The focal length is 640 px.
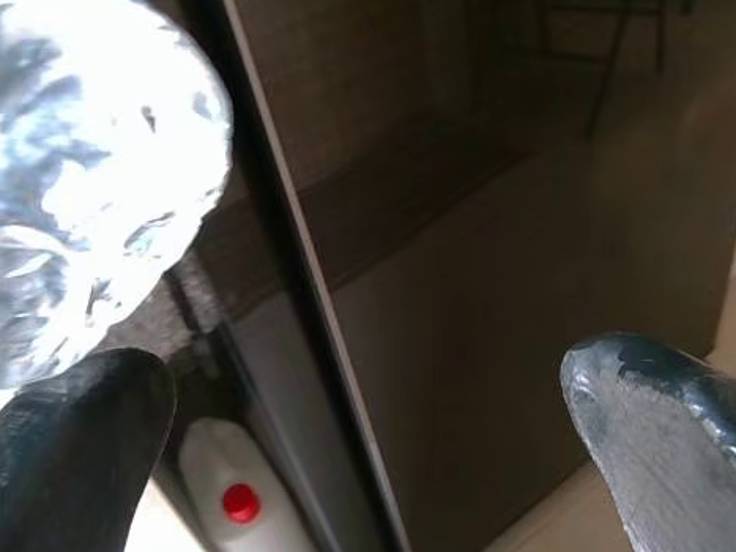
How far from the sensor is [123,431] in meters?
0.08

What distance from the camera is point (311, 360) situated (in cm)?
48.4

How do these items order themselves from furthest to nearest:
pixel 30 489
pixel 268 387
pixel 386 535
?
pixel 386 535
pixel 268 387
pixel 30 489

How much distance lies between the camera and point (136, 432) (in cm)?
8.4

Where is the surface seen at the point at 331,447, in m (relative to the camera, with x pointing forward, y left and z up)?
(0.550, 0.032, -0.151)

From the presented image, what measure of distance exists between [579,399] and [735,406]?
3.1 centimetres

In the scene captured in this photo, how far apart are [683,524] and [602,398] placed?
0.02 meters

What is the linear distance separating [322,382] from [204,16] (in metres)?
0.29

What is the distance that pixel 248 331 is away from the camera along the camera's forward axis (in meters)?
0.44

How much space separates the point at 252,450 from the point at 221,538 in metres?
0.10

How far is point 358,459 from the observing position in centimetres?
58.1

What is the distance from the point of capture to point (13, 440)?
67 millimetres

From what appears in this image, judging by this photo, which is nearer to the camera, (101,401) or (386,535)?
(101,401)

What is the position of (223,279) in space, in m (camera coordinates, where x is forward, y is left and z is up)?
(0.411, 0.095, -0.003)

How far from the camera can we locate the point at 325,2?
332 millimetres

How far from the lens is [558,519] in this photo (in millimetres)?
850

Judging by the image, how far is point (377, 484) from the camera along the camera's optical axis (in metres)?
0.60

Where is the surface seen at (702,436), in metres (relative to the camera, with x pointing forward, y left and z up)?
(0.069, -0.037, -0.018)

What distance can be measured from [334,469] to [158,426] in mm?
501

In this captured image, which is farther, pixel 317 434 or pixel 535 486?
pixel 535 486

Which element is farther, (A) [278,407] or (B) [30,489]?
(A) [278,407]

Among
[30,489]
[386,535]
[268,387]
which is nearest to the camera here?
[30,489]

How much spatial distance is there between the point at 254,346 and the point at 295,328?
3.2 cm
